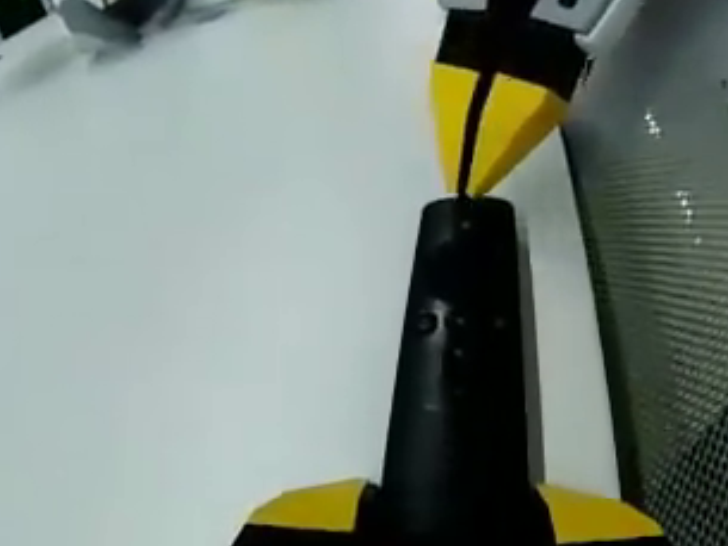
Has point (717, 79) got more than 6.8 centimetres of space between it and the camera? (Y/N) Y
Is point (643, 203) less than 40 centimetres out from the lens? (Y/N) Y
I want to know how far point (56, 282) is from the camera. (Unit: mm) Roughly 215 millimetres.
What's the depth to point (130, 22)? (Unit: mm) The camera is 528 millimetres from point (130, 22).
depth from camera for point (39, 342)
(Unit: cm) I'd say 18.8 centimetres.
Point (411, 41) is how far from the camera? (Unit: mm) 388 millimetres, roughly.
